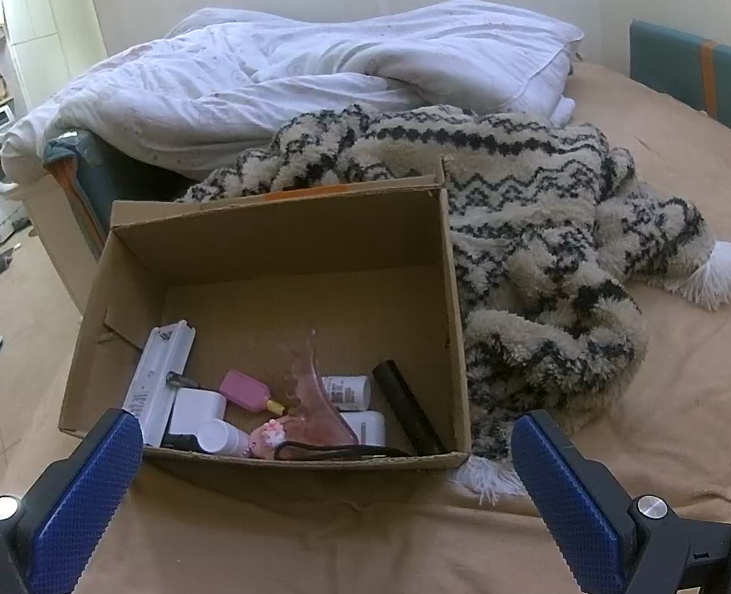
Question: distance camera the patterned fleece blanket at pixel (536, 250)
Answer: approximately 363 mm

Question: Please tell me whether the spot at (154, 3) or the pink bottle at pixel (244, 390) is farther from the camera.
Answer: the spot at (154, 3)

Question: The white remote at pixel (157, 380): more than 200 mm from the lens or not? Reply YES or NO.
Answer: YES

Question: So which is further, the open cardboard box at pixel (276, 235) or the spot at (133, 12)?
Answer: the spot at (133, 12)

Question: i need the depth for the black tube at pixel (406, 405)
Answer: approximately 320 mm

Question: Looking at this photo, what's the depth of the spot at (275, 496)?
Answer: approximately 295 mm

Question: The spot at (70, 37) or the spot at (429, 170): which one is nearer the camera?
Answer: the spot at (429, 170)

